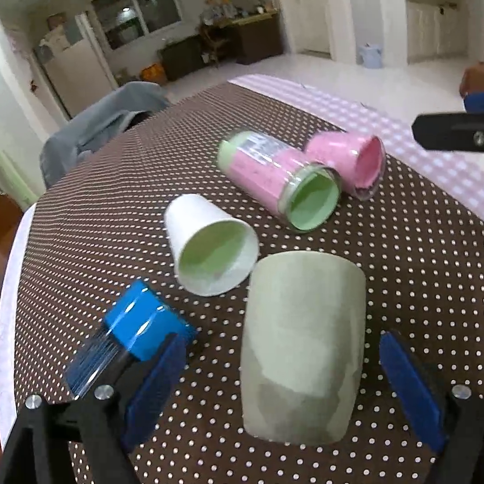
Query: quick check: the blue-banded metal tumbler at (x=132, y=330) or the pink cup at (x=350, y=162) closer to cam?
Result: The blue-banded metal tumbler.
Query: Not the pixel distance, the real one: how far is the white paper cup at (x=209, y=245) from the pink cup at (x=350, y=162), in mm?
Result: Roughly 147 millimeters.
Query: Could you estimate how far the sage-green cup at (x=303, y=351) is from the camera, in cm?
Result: Roughly 13.0 centimeters.
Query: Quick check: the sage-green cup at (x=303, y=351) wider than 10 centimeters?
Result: No.
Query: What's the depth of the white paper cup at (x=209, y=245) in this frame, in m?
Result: Roughly 0.227 meters.
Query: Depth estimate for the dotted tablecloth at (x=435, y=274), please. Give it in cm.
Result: Roughly 21.6 centimeters.
